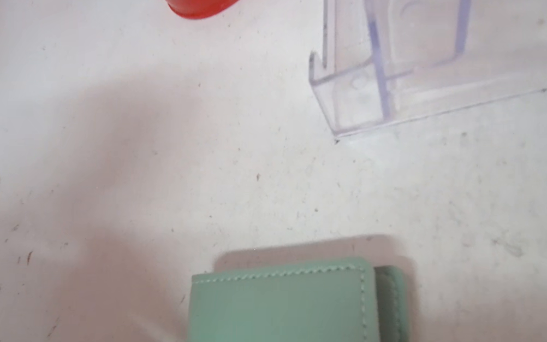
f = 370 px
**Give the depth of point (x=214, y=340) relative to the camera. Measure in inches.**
4.7 in

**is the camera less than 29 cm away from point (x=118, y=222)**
yes

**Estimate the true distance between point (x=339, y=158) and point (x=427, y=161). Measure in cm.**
3.1 cm

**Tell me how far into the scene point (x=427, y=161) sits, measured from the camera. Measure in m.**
0.116 m

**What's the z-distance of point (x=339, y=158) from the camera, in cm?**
13.4 cm

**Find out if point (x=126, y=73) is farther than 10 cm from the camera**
yes

